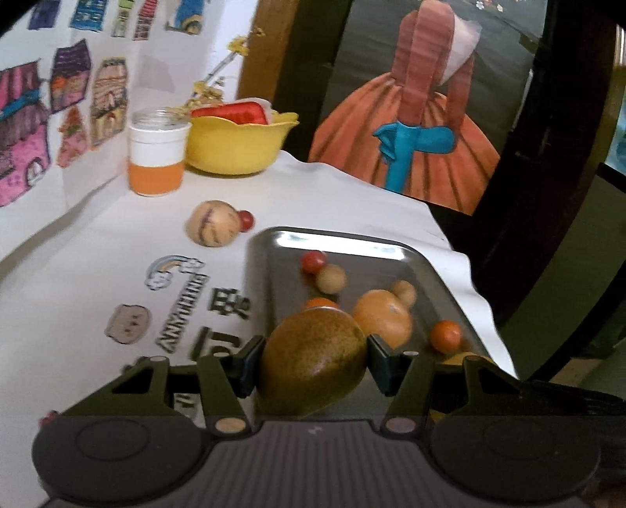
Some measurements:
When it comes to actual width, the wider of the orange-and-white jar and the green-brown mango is the orange-and-white jar.
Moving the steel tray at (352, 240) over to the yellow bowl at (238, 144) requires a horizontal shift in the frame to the left.
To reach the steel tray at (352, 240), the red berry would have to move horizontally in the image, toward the right.
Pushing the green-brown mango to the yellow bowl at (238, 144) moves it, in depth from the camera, farther
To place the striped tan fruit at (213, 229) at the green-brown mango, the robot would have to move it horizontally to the right in the image.
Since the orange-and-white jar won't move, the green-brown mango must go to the left in the image to meet it.
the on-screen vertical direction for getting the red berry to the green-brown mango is down
